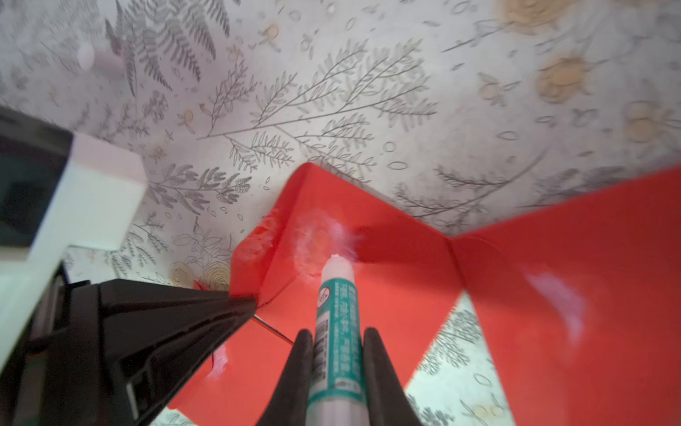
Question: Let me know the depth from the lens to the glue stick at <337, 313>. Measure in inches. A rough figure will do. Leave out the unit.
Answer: 3

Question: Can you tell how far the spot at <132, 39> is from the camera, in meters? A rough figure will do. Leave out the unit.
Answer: 0.17

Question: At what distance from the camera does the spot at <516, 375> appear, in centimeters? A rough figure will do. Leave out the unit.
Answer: 12

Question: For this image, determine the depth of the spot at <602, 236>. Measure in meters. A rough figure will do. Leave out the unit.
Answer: 0.11

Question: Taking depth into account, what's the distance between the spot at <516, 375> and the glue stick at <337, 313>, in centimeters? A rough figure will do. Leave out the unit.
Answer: 11

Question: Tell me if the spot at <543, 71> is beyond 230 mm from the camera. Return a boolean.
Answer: False

